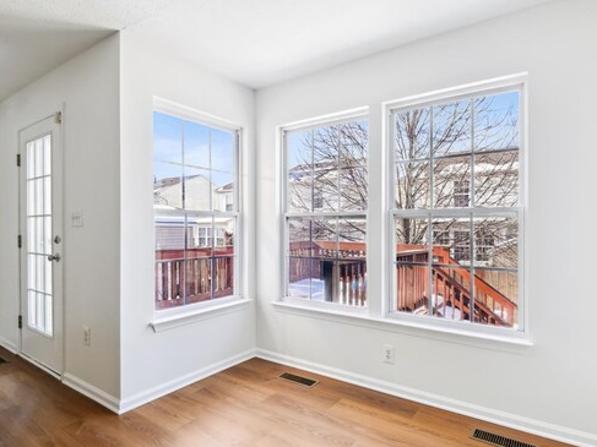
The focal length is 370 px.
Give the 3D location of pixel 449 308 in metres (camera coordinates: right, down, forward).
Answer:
(1.05, 0.59, 2.50)

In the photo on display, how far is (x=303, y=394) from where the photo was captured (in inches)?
105

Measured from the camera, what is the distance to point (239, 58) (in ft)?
9.50

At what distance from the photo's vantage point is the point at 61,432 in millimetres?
2196

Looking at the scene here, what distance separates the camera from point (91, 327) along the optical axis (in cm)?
269

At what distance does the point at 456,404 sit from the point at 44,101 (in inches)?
157

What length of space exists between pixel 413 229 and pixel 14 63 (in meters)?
3.37

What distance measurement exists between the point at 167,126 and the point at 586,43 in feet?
9.11

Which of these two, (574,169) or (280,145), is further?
(280,145)

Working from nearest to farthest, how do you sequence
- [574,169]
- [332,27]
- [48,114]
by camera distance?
[574,169] → [332,27] → [48,114]

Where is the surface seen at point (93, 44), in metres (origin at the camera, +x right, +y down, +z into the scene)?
(-1.46, -1.27, 2.68)

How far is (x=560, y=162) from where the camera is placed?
80.9 inches

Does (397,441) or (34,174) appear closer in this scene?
(397,441)

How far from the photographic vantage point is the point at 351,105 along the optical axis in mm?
2899

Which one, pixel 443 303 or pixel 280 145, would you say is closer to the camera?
pixel 443 303

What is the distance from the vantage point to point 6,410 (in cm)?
248

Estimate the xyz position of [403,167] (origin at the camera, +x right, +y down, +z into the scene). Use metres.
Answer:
(0.79, -0.42, 2.72)

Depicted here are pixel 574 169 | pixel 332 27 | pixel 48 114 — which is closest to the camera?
pixel 574 169

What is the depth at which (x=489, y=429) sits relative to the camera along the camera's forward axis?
216 cm

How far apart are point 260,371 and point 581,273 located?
241cm

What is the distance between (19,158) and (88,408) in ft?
8.27

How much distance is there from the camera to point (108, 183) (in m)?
2.57

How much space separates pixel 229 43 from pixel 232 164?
1.07 metres
